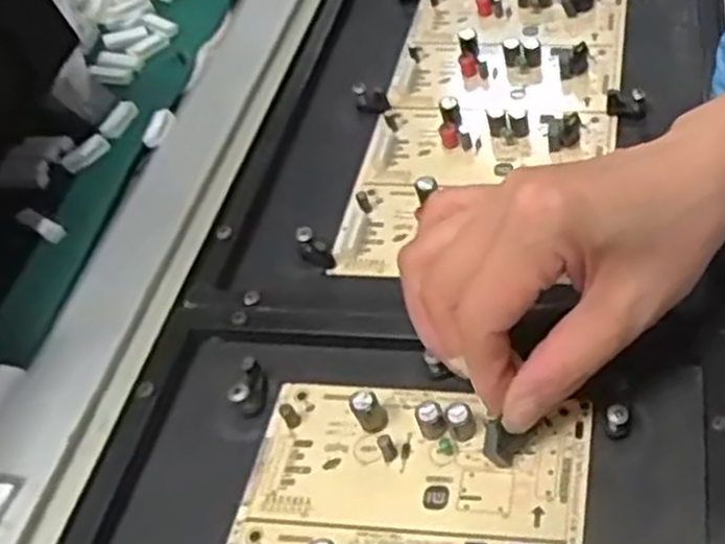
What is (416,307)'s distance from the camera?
304 millimetres

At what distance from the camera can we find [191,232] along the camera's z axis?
413mm

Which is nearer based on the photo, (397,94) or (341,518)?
(341,518)

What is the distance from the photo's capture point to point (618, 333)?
0.867 ft

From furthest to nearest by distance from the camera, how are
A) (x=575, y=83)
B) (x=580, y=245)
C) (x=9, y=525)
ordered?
(x=575, y=83)
(x=9, y=525)
(x=580, y=245)

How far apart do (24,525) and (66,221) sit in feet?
0.502

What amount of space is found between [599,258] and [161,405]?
0.615ft

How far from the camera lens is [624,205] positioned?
0.836 feet

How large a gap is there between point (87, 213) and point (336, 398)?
0.169 metres

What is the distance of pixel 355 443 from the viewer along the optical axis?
323 millimetres

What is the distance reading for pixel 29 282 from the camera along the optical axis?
41.0 centimetres

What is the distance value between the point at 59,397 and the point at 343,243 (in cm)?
12.8

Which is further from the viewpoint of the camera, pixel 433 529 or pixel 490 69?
pixel 490 69

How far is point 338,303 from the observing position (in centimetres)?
36.1

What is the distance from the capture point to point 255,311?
36.2 centimetres

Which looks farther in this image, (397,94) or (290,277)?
(397,94)

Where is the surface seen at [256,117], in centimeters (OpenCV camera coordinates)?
(-5.3, -8.3, 46.2)

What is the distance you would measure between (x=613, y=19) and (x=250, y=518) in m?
0.332

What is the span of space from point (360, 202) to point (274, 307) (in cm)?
6.7

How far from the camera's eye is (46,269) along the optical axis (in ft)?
1.356

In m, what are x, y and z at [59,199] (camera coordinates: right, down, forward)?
(-0.139, -0.035, 0.438)

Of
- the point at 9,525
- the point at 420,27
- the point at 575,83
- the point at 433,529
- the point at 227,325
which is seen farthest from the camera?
the point at 420,27

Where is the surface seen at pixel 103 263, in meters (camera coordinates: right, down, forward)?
(-0.112, -0.004, 0.409)
